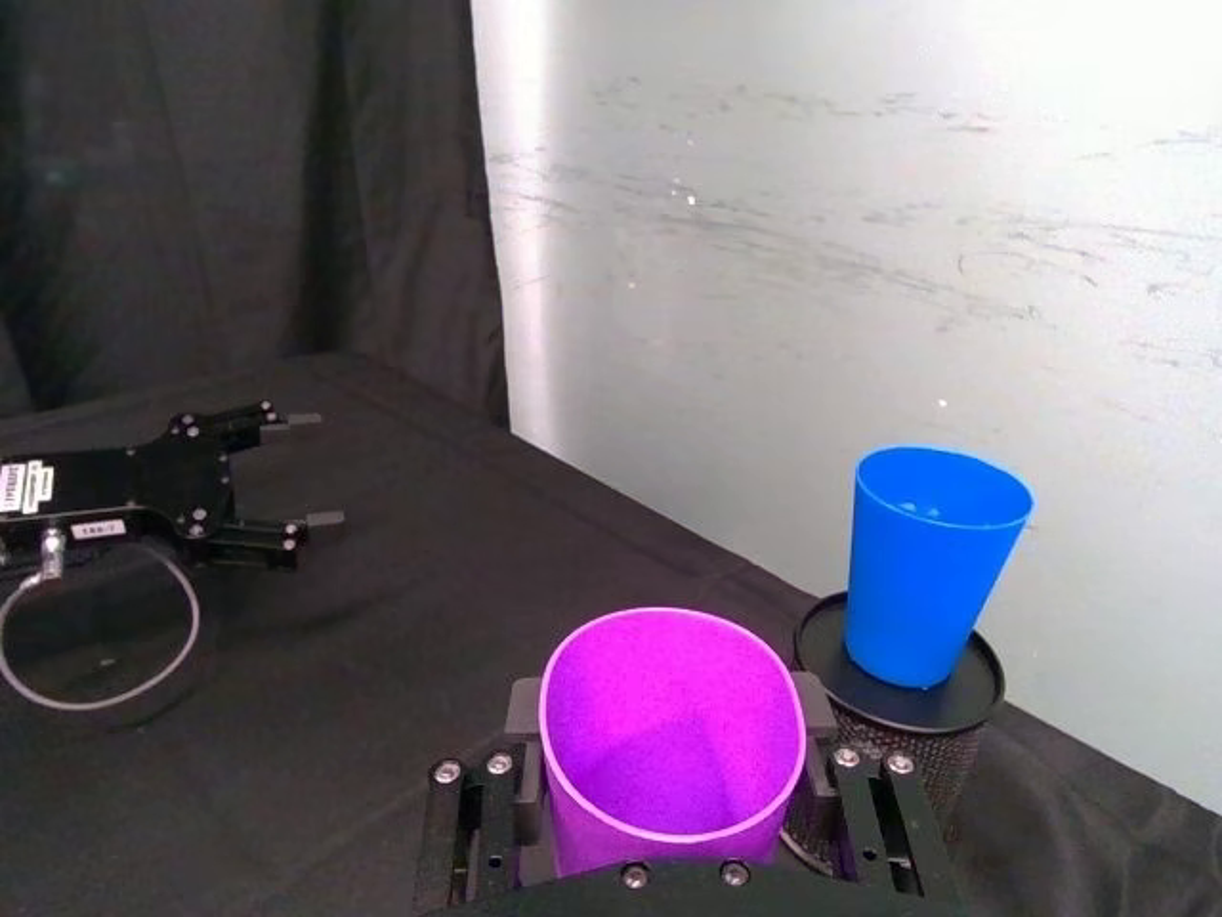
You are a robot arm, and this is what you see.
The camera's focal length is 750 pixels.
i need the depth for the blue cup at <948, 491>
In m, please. 0.308 meters or so.
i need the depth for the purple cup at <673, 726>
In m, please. 0.169 meters or so.
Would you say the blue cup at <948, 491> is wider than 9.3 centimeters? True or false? false
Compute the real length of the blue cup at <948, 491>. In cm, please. I make the blue cup at <948, 491> about 9.5 centimeters.
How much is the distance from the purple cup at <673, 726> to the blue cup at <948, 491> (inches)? The distance is about 7.6 inches.
